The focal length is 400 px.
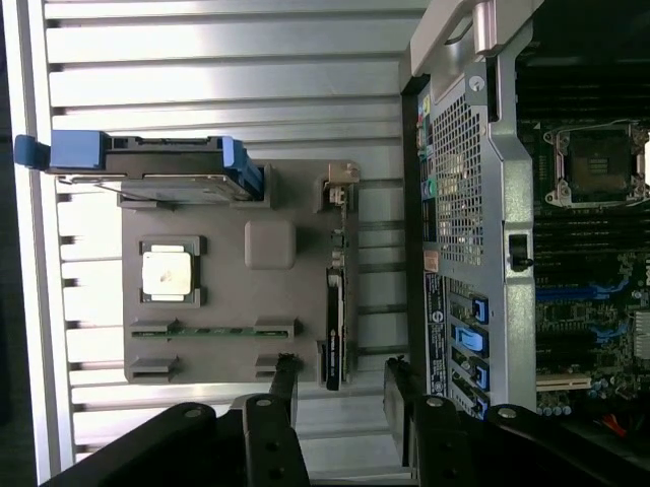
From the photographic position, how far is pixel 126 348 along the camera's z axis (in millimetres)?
368

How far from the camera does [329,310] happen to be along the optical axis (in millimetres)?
300

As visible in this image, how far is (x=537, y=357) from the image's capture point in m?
0.368

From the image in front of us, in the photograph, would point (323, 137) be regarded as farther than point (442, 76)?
Yes

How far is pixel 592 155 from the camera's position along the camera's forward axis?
363 mm

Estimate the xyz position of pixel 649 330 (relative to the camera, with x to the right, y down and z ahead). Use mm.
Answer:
(302, 76, 367)

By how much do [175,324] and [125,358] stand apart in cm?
5.9

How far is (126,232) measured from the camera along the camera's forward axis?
365 mm

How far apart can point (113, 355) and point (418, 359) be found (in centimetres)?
28.8

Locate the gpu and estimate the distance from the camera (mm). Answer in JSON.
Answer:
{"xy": [336, 325], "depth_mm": 300}

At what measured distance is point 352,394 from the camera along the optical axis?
0.386 m

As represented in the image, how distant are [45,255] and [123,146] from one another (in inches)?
8.80

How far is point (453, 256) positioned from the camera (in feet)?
0.960

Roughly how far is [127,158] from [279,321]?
20.0 centimetres

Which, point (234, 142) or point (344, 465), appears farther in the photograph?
point (344, 465)

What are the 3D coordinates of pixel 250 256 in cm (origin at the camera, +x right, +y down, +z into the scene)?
(-4.3, 0.5, 23.2)

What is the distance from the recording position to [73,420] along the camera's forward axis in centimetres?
37.9

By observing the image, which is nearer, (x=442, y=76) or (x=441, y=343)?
(x=442, y=76)
